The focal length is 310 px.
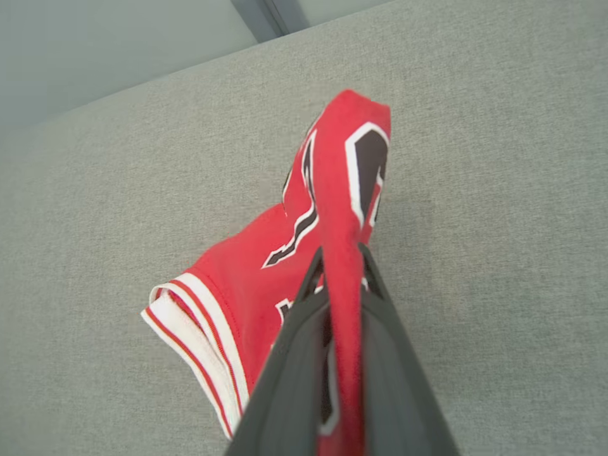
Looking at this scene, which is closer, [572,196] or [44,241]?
[572,196]

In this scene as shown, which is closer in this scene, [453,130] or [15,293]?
[453,130]

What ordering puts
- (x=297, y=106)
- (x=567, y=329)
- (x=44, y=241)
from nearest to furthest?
(x=567, y=329) < (x=297, y=106) < (x=44, y=241)

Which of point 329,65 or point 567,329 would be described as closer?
point 567,329

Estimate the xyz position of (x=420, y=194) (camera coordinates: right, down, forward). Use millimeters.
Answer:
(73, -21, 190)

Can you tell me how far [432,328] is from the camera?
17.8cm

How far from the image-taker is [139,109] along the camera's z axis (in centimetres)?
28.5

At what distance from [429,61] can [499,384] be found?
20.6cm

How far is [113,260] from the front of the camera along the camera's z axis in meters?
0.256

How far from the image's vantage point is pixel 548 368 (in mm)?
155

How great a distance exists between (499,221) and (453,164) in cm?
4.3

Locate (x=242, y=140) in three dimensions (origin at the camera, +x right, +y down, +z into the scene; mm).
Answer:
(-45, -66, 237)

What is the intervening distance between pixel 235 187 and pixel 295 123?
6.3 centimetres

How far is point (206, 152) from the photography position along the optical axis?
0.246 m

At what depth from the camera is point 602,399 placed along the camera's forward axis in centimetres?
14.5

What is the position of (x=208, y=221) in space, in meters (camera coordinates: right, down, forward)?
(-0.068, -0.005, 0.231)

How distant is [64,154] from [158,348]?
212mm

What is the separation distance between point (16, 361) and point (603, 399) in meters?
0.429

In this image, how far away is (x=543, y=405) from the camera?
153 millimetres

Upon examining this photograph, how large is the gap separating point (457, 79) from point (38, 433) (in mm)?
425

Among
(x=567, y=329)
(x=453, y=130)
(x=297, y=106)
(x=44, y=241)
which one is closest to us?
(x=567, y=329)

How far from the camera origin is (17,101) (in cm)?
72.1

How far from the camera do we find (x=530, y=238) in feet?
0.545
